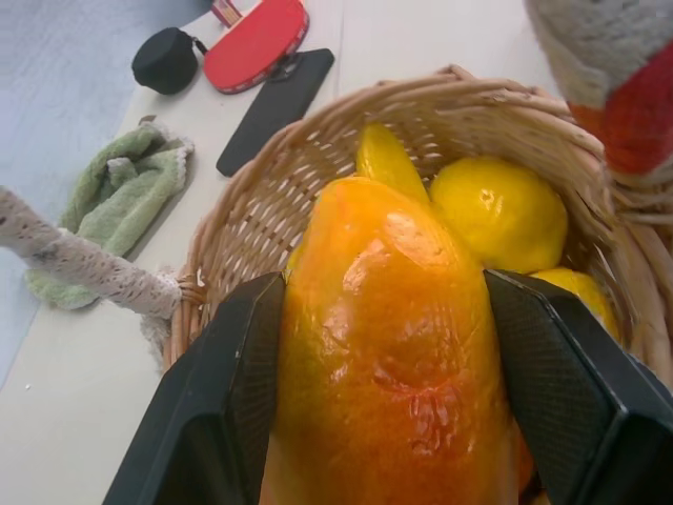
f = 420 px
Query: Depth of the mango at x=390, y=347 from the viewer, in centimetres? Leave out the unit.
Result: 7.8
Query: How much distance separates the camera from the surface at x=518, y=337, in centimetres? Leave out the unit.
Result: 8.0
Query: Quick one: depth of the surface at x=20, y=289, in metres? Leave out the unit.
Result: 0.507
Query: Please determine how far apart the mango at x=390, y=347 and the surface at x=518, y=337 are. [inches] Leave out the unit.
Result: 1.0
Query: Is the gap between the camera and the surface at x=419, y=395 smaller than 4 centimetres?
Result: No.
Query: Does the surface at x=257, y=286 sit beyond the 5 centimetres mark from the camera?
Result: Yes.
